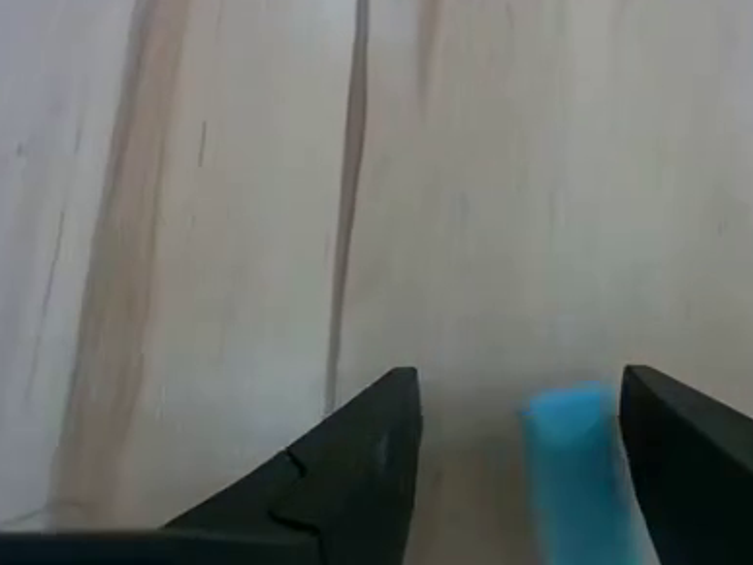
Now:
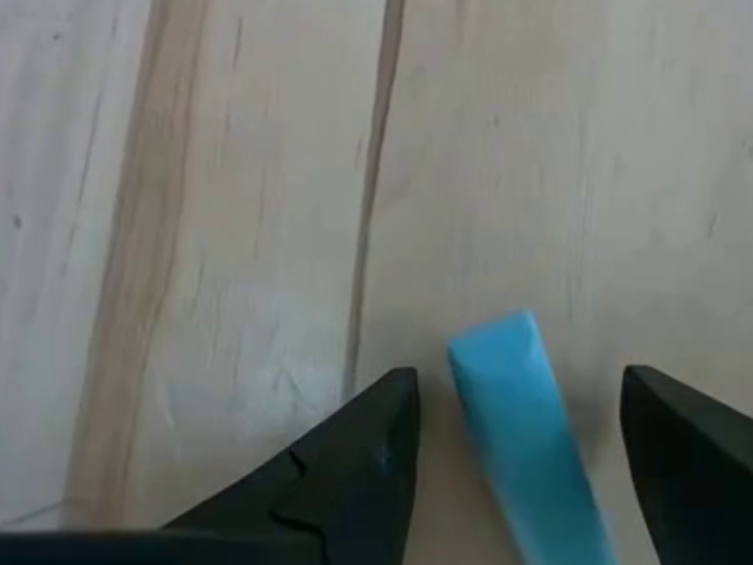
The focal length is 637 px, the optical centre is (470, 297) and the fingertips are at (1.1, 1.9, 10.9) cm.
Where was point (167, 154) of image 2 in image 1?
[133, 258]
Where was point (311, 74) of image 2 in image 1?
[276, 172]
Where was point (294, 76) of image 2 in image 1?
[259, 174]
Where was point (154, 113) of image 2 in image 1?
[119, 220]
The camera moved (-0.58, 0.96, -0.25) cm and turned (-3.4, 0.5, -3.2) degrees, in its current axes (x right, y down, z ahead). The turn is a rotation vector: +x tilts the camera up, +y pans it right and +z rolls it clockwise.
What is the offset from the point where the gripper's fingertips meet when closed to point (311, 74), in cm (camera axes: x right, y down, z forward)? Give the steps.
In image 1: (276, 172)
Lens distortion: small
Corrected for the turn = (276, 172) rotated by (3.4, -0.5, 3.2) degrees = (276, 121)
Disparity in y = 121 − 74 = 47 px
Pixels from centre = 121 − 297 = -176 px
Depth = (focal length × move down − pixels from centre × move ahead) / disparity = (637 × 0.96 − (-176) × (-0.25)) / 47 = (611.52 − 44) / 47 = 567.52 / 47 = 12.1 cm
Right of the camera = (x − centre x) × depth / focal length = (311 − 470) × 12.1 / 637 = -3.0 cm
Down from the camera = (y − centre y) × depth / focal length = (74 − 297) × 12.1 / 637 = -4.2 cm
From the fingertips = (right, down, depth) − fingertips = (-3.0, -4.2, 12.1) − (1.1, 1.9, 10.9) = (-4.1, -6.1, 1.2) cm
Would the fingertips close on that exact spot? no
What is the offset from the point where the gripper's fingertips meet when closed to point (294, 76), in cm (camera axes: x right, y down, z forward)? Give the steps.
In image 1: (259, 174)
Lens distortion: small
Corrected for the turn = (259, 174) rotated by (3.4, -0.5, 3.2) degrees = (258, 122)
Disparity in y = 122 − 76 = 46 px
Pixels from centre = 122 − 297 = -175 px
Depth = (focal length × move down − pixels from centre × move ahead) / disparity = (637 × 0.96 − (-175) × (-0.25)) / 46 = (611.52 − 43.75) / 46 = 567.77 / 46 = 12.3 cm
Right of the camera = (x − centre x) × depth / focal length = (294 − 470) × 12.3 / 637 = -3.4 cm
Down from the camera = (y − centre y) × depth / focal length = (76 − 297) × 12.3 / 637 = -4.3 cm
From the fingertips = (right, down, depth) − fingertips = (-3.4, -4.3, 12.3) − (1.1, 1.9, 10.9) = (-4.5, -6.2, 1.4) cm
Would the fingertips close on that exact spot? no
